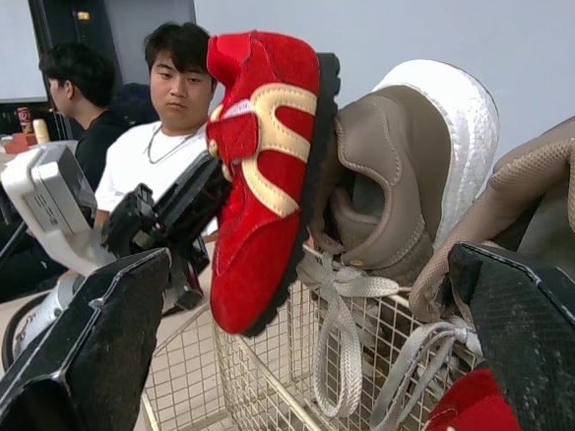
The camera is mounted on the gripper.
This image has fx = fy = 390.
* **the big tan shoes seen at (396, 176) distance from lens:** 184 mm
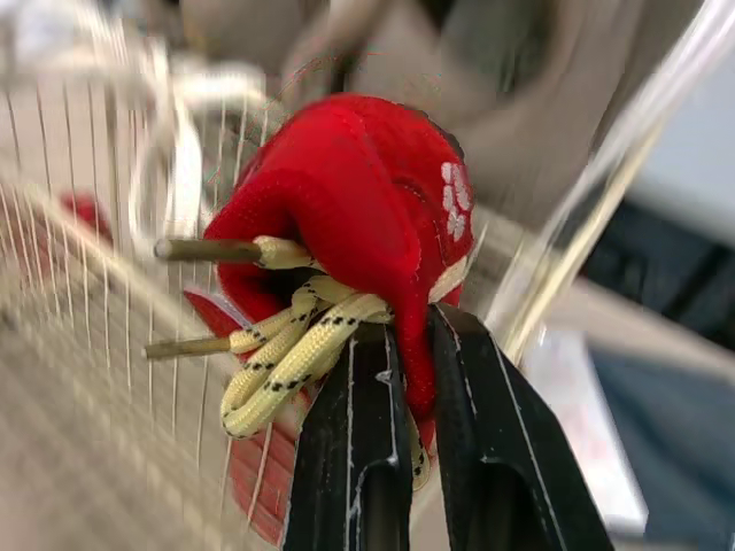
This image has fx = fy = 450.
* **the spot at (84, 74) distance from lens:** 181 mm
